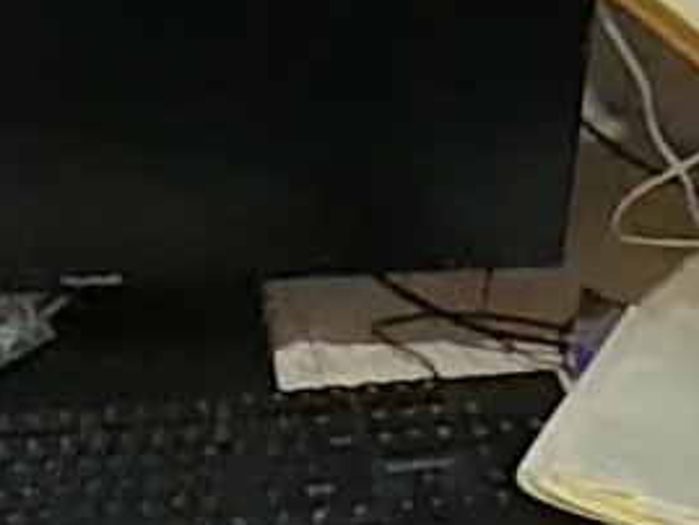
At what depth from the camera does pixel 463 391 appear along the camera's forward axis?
3.363 ft

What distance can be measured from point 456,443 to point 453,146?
0.631 ft

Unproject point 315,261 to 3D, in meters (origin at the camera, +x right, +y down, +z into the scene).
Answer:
(-0.023, 0.000, 1.042)

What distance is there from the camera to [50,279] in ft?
3.406

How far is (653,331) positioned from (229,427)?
31.9 centimetres

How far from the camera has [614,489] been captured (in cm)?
87.8

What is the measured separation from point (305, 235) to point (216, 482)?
0.636ft

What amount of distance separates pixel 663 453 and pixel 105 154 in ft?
1.347

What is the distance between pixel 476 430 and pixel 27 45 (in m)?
0.377

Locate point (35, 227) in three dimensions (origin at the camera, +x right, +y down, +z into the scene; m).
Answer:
(-0.208, -0.023, 1.030)

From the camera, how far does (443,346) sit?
3.631ft

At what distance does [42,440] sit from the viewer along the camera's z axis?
94.7 centimetres

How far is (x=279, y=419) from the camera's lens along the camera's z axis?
0.970m

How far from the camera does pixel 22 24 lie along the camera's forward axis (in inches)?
39.06

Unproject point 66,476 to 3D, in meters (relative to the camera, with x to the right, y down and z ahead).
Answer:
(-0.171, 0.129, 0.926)

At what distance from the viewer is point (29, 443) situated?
3.098ft

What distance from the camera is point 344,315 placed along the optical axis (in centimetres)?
111.9

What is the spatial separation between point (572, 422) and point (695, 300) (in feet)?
0.852
